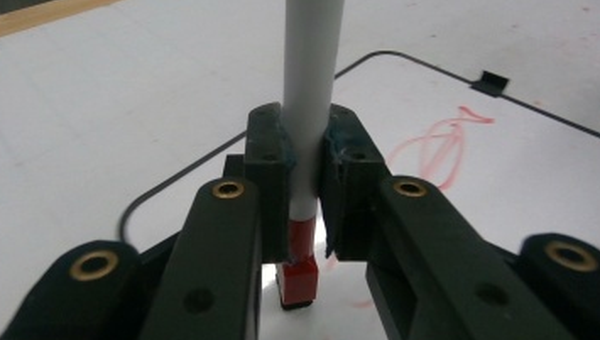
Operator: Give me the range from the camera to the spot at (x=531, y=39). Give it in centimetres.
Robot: ~27.6 centimetres
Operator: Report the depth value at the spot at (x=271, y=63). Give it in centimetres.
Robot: ~24.5 centimetres
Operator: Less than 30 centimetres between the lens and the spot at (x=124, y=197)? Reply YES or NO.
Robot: YES
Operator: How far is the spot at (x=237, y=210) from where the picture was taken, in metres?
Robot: ~0.066 metres
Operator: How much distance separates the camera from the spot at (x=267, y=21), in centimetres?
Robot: ~28.8 centimetres
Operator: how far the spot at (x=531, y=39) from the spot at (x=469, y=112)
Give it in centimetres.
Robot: ~12.2 centimetres
